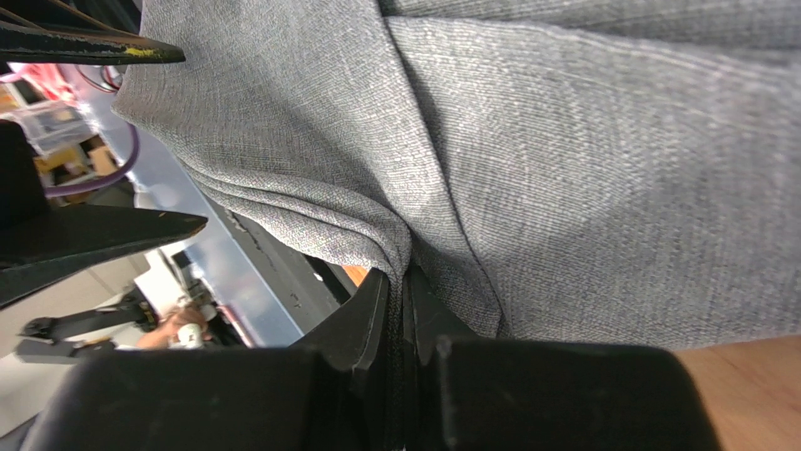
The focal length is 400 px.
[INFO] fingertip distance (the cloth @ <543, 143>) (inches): 3
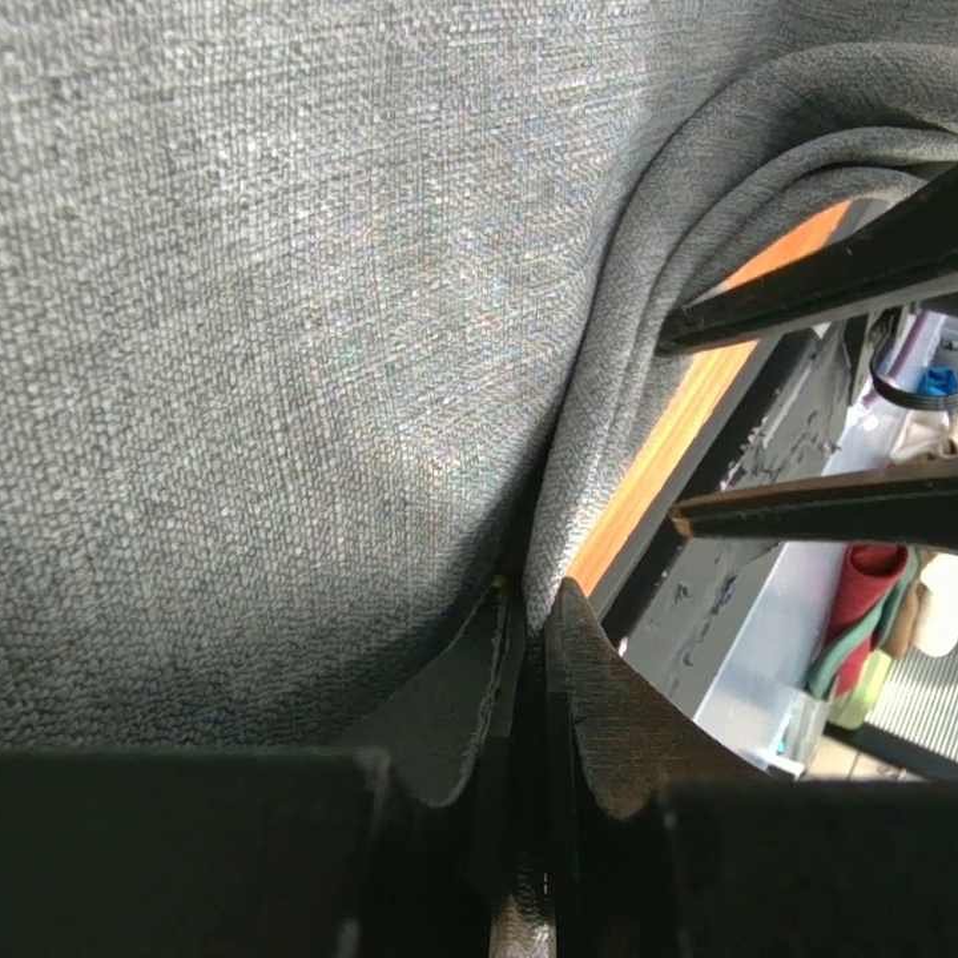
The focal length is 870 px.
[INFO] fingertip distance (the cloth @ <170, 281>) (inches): 4
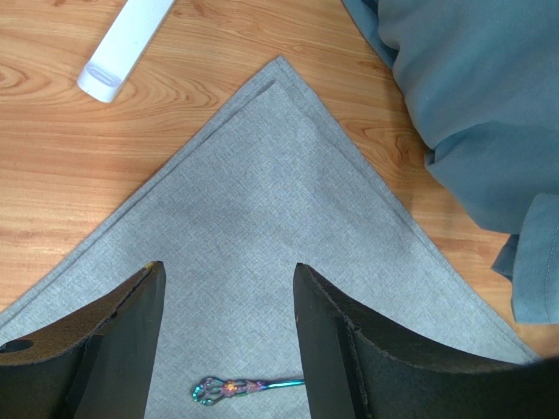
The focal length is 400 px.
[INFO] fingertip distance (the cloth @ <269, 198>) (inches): 9
